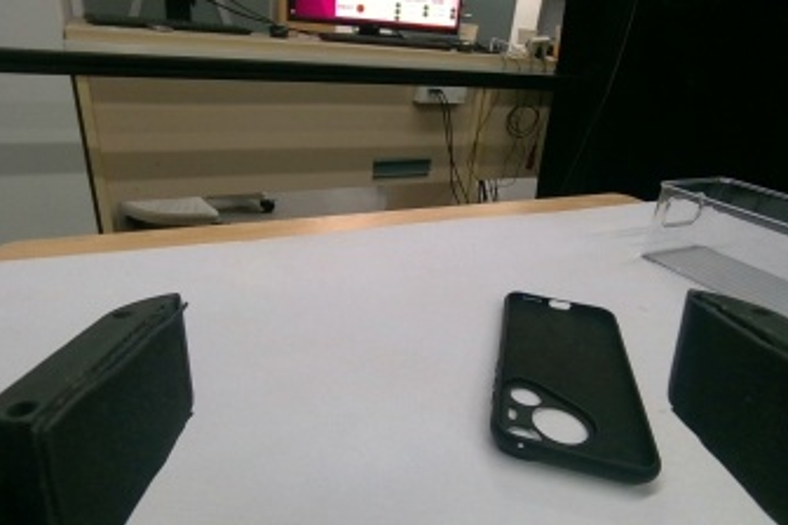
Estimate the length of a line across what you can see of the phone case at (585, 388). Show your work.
True span ≈ 8.2 cm
Edge pixels: (494, 377), (639, 396)
Apparent span = √((639 - 494)² + (396 - 377)²) = 146 px
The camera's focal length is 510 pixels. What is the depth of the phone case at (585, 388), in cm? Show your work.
Distance = focal length · true span / apparent span = 510 · 8.2 / 146 = 28.6 cm
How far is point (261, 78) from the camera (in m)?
1.08
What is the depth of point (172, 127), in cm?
134.4
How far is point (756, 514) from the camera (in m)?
0.22
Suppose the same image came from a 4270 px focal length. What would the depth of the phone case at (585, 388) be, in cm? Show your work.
Distance = focal length · true span / apparent span = 4270 · 8.2 / 146 = 239.8 cm
